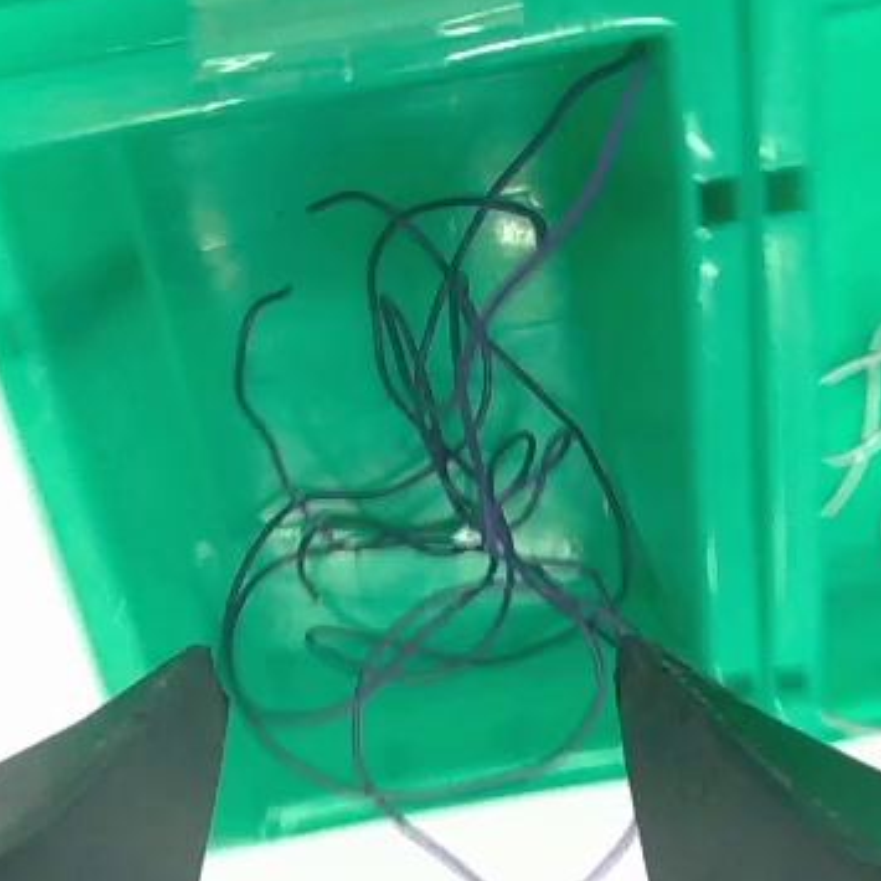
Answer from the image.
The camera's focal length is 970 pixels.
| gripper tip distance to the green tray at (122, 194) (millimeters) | 121 |
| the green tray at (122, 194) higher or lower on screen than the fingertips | higher |
